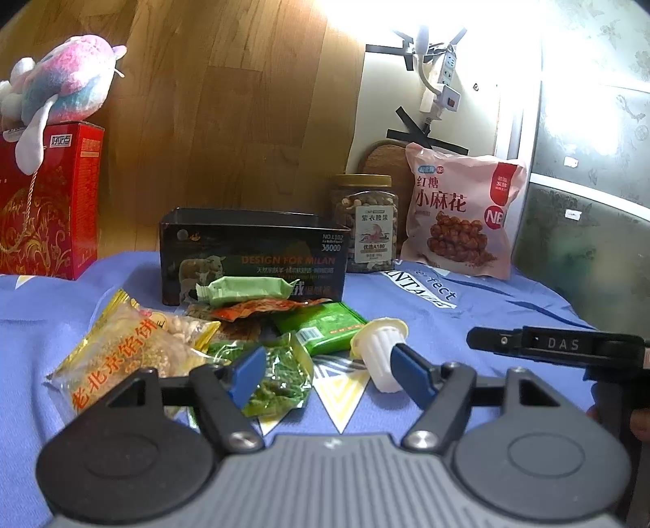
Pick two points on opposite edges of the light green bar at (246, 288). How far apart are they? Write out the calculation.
Physical size ≈ 8.3 cm
Opposite edges: (196, 294), (289, 283)
Size in pixels = sqrt((289 - 196)^2 + (294 - 283)^2) = 94 px
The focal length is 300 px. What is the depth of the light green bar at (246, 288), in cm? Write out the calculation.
Distance from the camera = focal length * physical size / size in pixels = 300 * 8.3 / 94 = 26.5 cm
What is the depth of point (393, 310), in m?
0.344
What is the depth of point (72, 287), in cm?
25.3
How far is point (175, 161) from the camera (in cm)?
39.8
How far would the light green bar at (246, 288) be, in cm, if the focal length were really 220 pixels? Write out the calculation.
Distance from the camera = focal length * physical size / size in pixels = 220 * 8.3 / 94 = 19.4 cm
